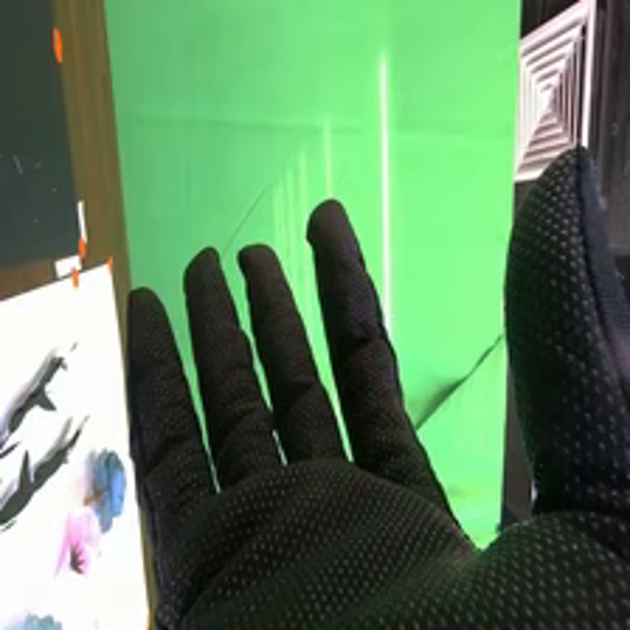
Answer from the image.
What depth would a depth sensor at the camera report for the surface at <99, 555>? 13.8 inches.
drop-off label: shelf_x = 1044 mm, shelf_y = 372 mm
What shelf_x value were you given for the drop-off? The shelf_x value is 1044 mm.
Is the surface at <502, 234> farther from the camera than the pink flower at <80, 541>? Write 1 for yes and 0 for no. 1
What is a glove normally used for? Covering and protecting a hand
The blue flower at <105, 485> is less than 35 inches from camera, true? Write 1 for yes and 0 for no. 1
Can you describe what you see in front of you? A gloved hand with its fingers spread is held in front of a large, smooth panel with a few shiny streaks. To the left are a dark board and a pale sheet with flowers and dark, fish-like shapes on it. At the upper right is a pale square with nested square ridges, like a vent cover.
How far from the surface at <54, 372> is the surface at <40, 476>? 2.0 inches.
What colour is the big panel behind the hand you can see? Bright green
